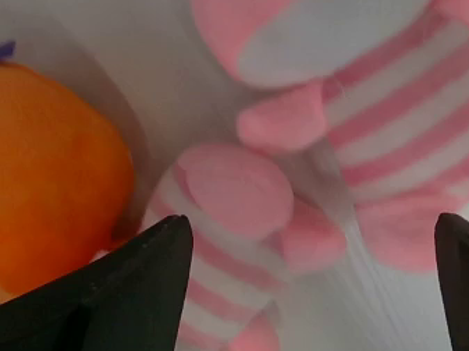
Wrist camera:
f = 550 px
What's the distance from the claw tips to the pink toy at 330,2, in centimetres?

8.3 centimeters.

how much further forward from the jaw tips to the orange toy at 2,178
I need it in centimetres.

6.0 centimeters.

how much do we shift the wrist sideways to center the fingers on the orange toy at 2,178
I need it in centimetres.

13.3 centimeters left.

